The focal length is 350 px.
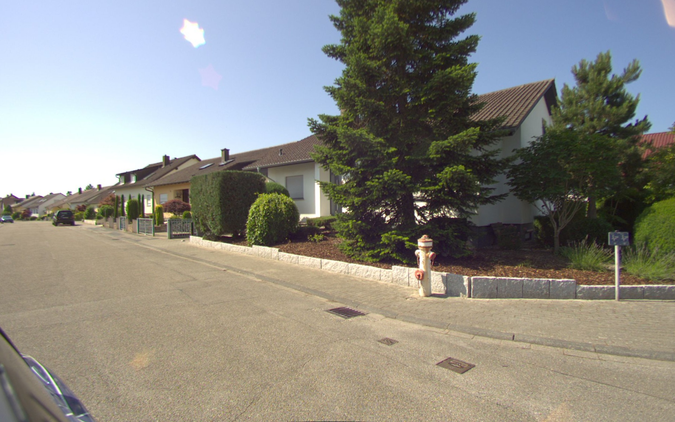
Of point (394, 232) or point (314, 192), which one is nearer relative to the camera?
point (394, 232)

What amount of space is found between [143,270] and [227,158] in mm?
25108

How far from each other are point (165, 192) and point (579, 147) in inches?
1342

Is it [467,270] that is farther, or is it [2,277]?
[2,277]

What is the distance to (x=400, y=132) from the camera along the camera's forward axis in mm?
9459

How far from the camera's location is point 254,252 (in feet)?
37.7

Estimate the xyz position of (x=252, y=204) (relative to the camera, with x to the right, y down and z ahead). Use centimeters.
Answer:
(-327, -23, 1430)

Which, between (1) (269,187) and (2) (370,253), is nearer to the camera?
(2) (370,253)

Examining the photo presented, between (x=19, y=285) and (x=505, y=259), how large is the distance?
1094 centimetres

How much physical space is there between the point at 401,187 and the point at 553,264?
382 cm

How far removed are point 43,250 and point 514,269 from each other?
17.4 metres

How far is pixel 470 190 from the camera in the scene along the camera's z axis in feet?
25.9

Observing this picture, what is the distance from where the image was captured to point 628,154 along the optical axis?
10.2 meters

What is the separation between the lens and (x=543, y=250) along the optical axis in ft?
34.5

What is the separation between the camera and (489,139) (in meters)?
8.74

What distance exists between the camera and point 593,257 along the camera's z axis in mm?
7007

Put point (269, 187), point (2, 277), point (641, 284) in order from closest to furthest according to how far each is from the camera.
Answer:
point (641, 284) < point (2, 277) < point (269, 187)

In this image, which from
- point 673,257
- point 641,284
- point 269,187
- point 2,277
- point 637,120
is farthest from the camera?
point 269,187

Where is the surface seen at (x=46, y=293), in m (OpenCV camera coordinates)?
(-5.51, 1.56, 6.77)

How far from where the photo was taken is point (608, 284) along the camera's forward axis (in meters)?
5.83

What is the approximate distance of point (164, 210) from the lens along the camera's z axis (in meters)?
28.2

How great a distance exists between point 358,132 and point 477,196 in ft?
10.4

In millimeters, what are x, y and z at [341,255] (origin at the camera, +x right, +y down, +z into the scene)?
(256, 1209, 9568)
